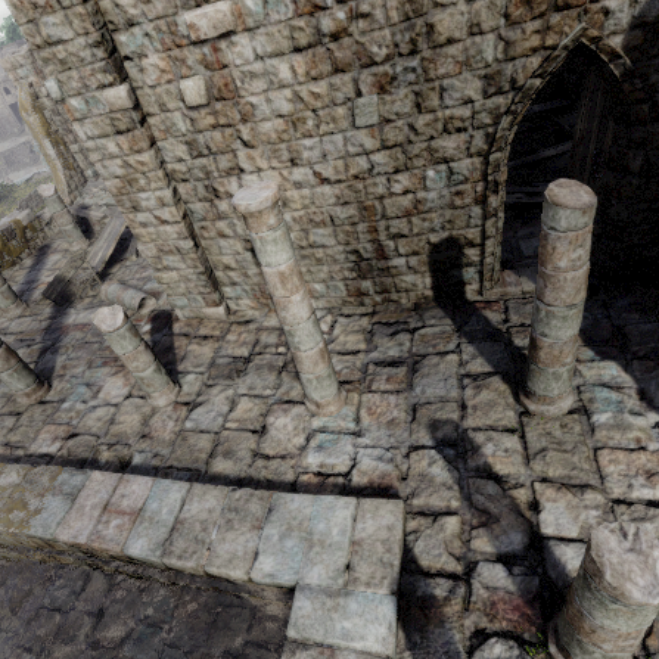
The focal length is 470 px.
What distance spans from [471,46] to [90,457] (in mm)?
9141

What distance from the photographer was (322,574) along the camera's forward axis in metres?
5.67

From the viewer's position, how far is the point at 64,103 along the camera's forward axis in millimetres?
8076

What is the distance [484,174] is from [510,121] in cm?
85

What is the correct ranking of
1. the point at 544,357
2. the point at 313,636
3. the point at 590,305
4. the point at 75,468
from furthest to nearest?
the point at 590,305 → the point at 75,468 → the point at 544,357 → the point at 313,636

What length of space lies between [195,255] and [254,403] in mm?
3460

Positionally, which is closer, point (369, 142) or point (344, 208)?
point (369, 142)

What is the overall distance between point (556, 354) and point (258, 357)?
553 cm

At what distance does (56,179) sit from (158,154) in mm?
13374

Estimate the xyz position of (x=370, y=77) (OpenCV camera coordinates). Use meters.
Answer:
(0.59, -3.78, 7.55)

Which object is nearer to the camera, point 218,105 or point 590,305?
point 218,105

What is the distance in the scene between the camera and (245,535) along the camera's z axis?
20.6 ft

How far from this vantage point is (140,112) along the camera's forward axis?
8.23 m

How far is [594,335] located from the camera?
8.22 metres

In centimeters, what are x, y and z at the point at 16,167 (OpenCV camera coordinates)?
(-3955, -2033, 5828)

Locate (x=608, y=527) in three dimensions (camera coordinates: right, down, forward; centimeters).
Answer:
(212, 153, 369)

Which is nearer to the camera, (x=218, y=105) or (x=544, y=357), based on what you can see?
(x=544, y=357)

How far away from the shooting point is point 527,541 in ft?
19.2

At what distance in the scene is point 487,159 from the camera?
318 inches

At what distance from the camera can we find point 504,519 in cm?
611

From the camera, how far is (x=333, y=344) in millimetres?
9604

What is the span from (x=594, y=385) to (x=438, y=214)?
3808 millimetres

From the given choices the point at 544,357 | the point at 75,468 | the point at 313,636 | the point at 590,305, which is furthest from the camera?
the point at 590,305
